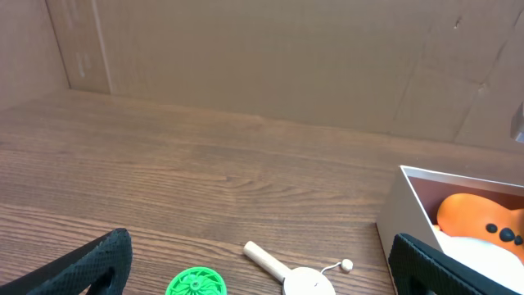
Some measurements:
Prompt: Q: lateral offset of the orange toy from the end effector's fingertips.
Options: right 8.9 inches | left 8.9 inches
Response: right 8.9 inches

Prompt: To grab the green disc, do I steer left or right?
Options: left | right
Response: left

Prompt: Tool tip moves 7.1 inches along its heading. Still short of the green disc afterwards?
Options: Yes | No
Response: No

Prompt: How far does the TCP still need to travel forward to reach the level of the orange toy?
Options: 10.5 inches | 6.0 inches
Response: 6.0 inches

